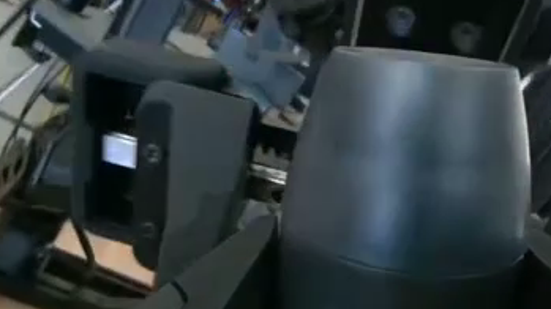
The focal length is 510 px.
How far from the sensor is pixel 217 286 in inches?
2.97

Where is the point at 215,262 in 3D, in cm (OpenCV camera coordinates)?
(-0.9, 1.7, 8.4)

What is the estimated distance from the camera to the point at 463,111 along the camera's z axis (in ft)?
0.26

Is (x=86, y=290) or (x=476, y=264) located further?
(x=86, y=290)

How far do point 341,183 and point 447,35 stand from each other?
8.0cm

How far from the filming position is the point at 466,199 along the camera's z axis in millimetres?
78

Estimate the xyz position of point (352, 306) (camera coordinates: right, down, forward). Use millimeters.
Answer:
(13, 25, 82)

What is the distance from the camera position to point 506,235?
8.0 centimetres

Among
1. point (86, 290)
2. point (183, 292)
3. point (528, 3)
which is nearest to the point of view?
point (183, 292)

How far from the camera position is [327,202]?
8.6 cm

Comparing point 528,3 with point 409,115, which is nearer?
point 409,115

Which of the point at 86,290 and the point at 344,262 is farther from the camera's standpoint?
the point at 86,290

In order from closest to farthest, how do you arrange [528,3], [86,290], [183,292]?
1. [183,292]
2. [528,3]
3. [86,290]

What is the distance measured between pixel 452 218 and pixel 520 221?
0.01m

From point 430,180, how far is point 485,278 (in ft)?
0.06

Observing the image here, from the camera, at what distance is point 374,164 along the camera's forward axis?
0.267ft

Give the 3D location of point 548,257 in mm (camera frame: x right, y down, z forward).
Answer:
(45, 17, 80)

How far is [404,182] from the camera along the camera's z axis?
8.0 cm

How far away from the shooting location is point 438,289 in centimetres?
7.8

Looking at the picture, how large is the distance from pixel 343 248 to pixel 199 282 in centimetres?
2.3

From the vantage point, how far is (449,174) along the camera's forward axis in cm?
7.8

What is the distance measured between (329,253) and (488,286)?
0.03m
